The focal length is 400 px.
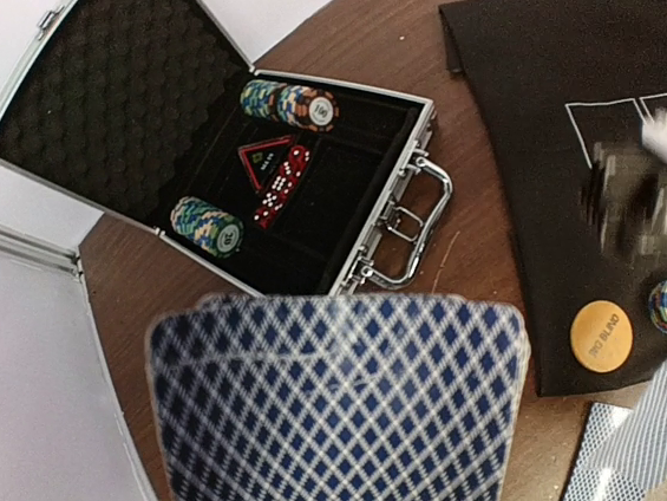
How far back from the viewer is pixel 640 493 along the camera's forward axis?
0.177 meters

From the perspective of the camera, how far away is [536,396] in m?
0.235

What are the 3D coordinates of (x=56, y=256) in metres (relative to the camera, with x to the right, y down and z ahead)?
(-0.419, 0.004, 0.500)

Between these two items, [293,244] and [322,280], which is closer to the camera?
[322,280]

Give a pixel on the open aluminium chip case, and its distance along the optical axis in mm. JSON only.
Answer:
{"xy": [108, 97], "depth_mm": 279}

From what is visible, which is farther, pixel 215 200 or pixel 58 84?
pixel 215 200

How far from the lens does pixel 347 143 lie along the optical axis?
13.28 inches

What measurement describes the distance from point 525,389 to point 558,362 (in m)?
0.031

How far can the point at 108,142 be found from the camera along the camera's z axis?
0.982ft

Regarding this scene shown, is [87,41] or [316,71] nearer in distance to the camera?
[87,41]

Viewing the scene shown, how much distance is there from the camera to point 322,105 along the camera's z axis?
0.351 m

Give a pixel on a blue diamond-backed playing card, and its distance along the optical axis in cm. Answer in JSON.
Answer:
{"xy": [332, 416], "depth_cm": 5.3}

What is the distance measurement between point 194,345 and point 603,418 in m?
0.276

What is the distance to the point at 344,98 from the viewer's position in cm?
35.0

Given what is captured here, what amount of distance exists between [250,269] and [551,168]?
26.2cm

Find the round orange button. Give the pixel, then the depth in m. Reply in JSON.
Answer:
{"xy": [602, 336], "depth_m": 0.218}

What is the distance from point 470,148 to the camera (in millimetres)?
310

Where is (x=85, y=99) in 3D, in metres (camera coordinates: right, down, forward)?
(-0.198, -0.123, 0.262)

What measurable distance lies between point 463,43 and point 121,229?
0.450 meters

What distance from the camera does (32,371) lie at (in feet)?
1.198
